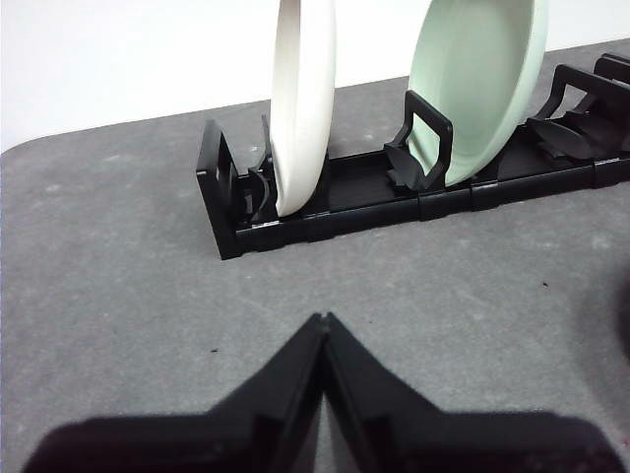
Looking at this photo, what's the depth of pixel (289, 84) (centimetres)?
Approximately 41.9 centimetres.
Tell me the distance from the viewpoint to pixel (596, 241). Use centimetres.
It's 32.6 centimetres away.
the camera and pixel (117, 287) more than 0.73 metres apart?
No.
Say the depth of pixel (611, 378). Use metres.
It's roughly 0.234 metres from the lens.
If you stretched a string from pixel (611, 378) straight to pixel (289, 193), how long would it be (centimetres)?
Approximately 22.0 centimetres.
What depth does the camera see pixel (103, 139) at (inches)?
That's 25.6 inches.
